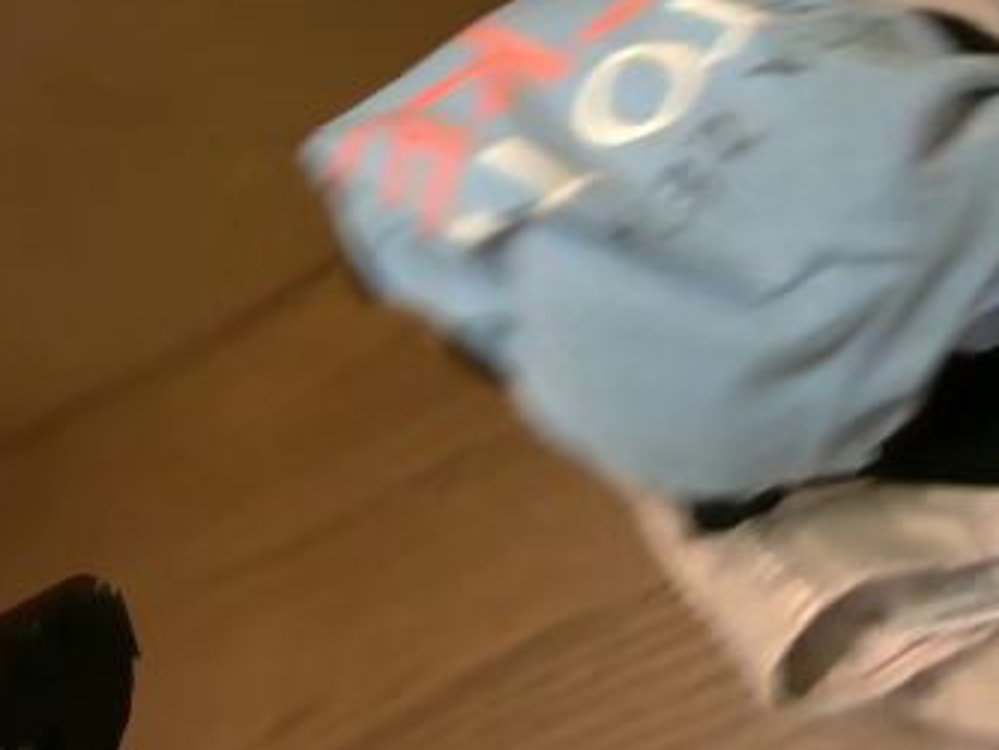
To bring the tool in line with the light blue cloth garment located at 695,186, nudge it right.
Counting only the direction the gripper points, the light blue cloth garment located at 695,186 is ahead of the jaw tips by 17 cm.
